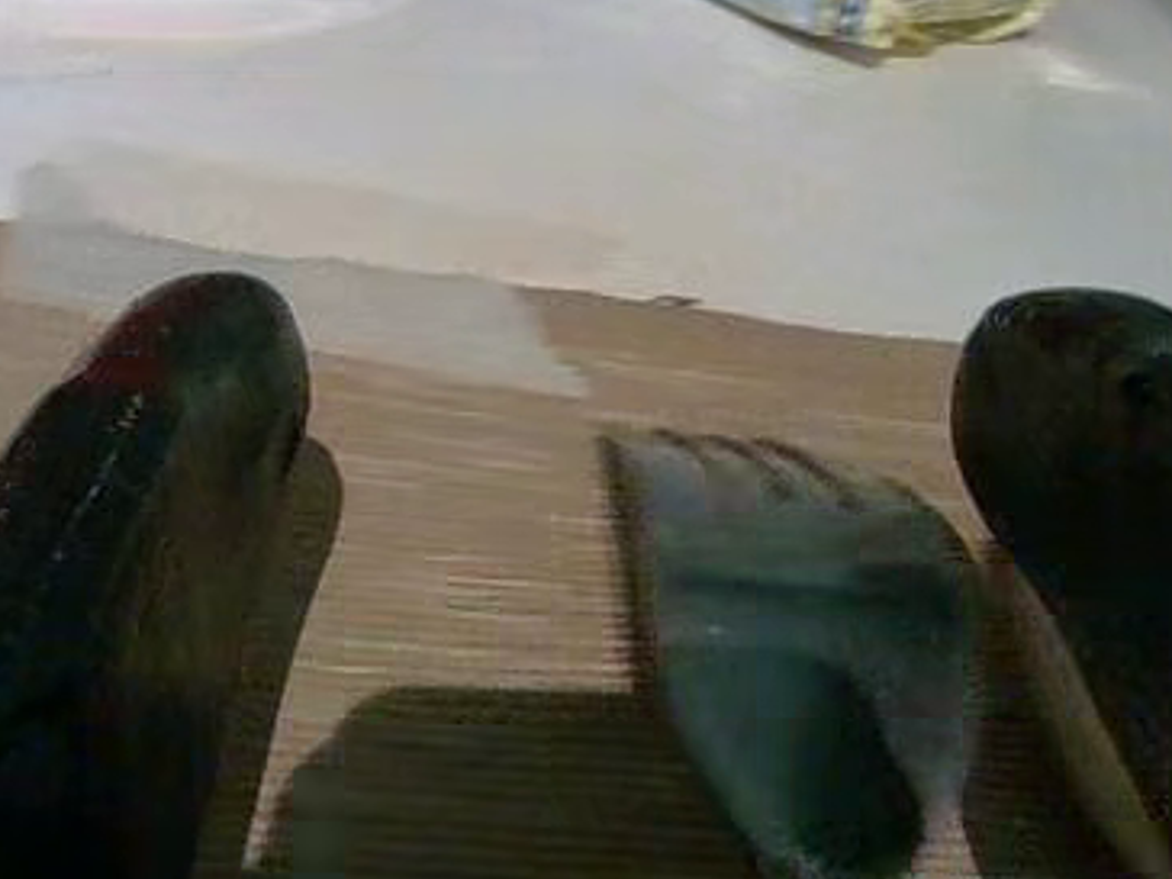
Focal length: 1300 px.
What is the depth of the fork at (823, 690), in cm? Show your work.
True size ≈ 2.7 cm
Edge pixels: (664, 716), (969, 668)
Apparent size = sqrt((969 - 664)^2 + (716 - 668)^2) = 309 px
Depth = focal length * true size / apparent size = 1300 * 2.7 / 309 = 11.4 cm
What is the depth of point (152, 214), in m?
0.166
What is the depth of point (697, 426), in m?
0.145
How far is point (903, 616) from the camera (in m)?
0.114
